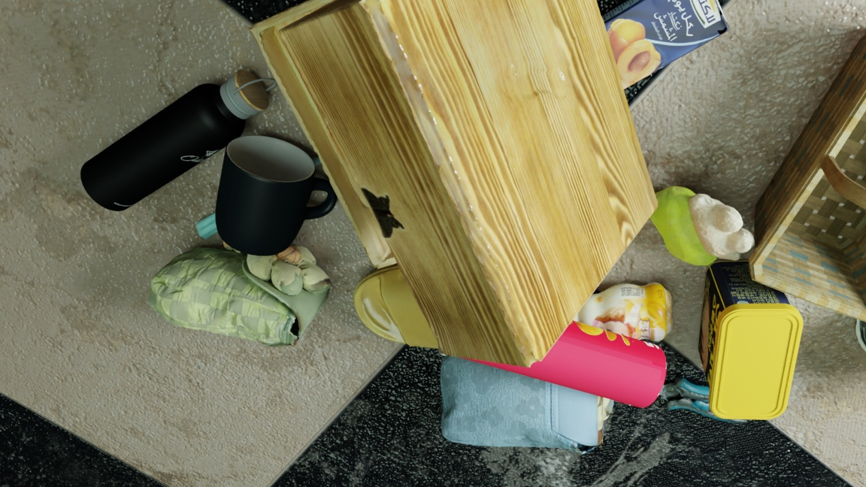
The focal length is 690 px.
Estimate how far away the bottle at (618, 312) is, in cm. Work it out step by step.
Opposite edges: (577, 314), (672, 314)
Real size ≈ 10.2 cm
Size in pixels = 672 − 577 = 95 px
Depth = focal length × real size / size in pixels = 690 × 10.2 / 95 = 74.1 cm
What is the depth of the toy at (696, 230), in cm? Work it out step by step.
Opposite edges: (655, 195), (754, 244)
Real size ≈ 10.6 cm
Size in pixels = √((754 − 655)² + (244 − 195)²) = 110 px
Depth = focal length × real size / size in pixels = 690 × 10.6 / 110 = 66.5 cm
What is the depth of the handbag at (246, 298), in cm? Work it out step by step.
Opposite edges: (154, 276), (318, 311)
Real size ≈ 18.2 cm
Size in pixels = √((318 − 154)² + (311 − 276)²) = 168 px
Depth = focal length × real size / size in pixels = 690 × 18.2 / 168 = 74.8 cm
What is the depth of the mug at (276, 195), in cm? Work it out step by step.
Opposite edges: (217, 195), (336, 196)
Real size ≈ 12.2 cm
Size in pixels = √((336 − 217)² + (196 − 195)²) = 119 px
Depth = focal length × real size / size in pixels = 690 × 12.2 / 119 = 70.7 cm
